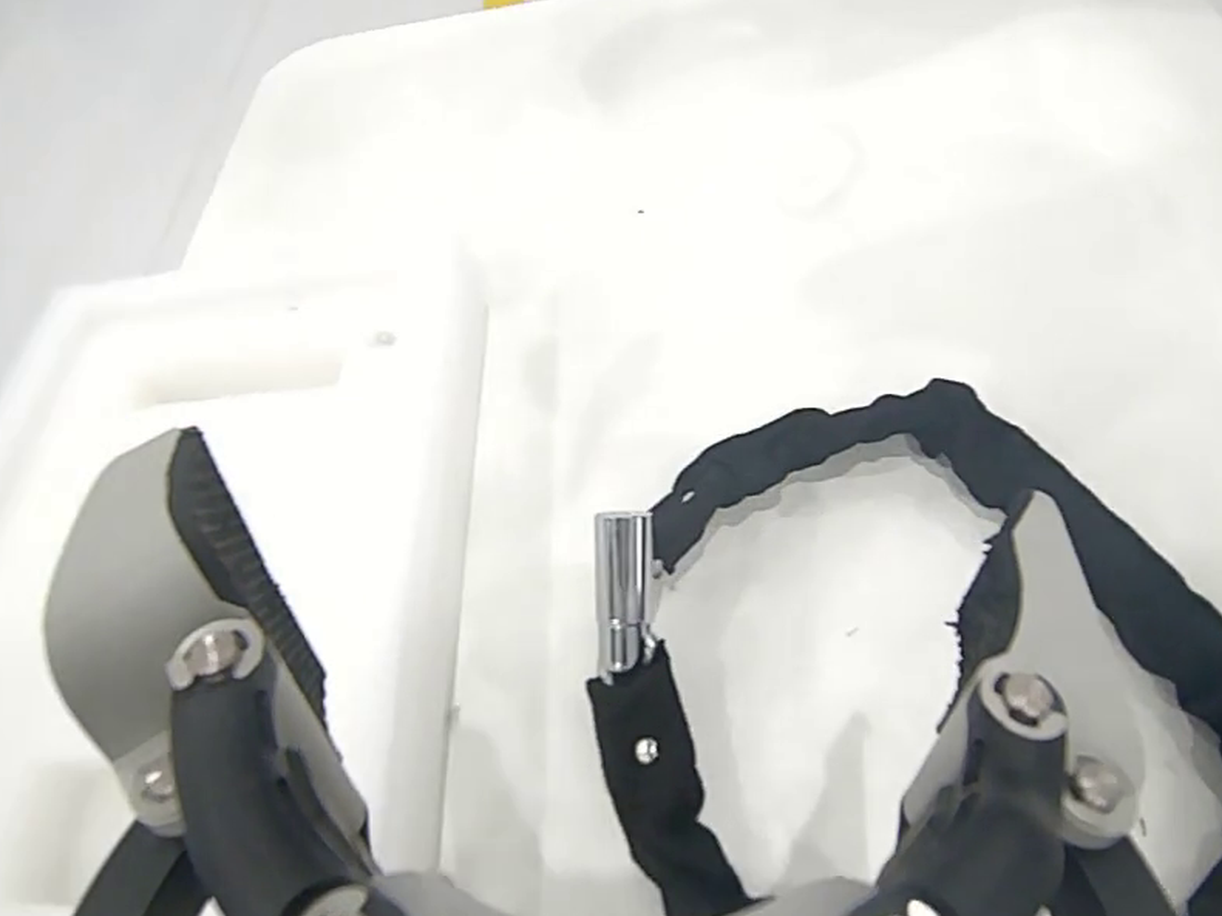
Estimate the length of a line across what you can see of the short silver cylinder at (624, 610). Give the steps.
Actual size ≈ 4.9 cm
Edges: (622, 512), (626, 673)
Apparent size = sqrt((626 - 622)^2 + (673 - 512)^2) = 161 px
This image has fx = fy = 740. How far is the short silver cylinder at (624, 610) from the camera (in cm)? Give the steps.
Depth = focal length * actual size / apparent size = 740 * 4.9 / 161 = 22.5 cm
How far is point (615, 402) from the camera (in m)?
0.312
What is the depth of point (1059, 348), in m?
0.295
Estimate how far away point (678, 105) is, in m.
0.419
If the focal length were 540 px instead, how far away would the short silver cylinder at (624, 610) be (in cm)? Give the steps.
Depth = focal length * actual size / apparent size = 540 * 4.9 / 161 = 16.4 cm
